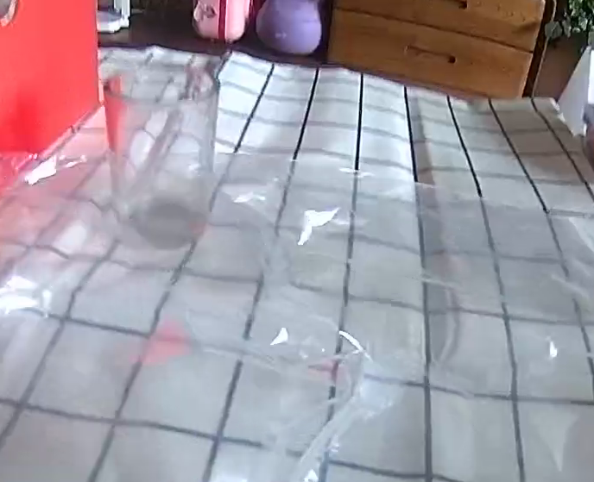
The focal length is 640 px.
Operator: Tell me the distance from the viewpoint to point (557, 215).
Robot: 0.358 m from the camera.
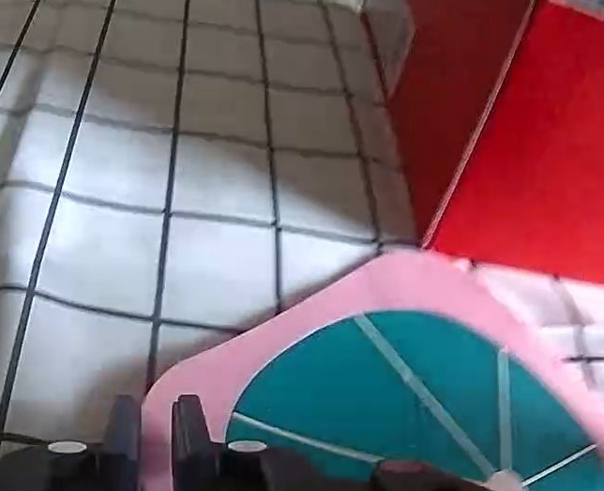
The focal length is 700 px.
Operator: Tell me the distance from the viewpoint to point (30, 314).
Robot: 0.192 m from the camera.
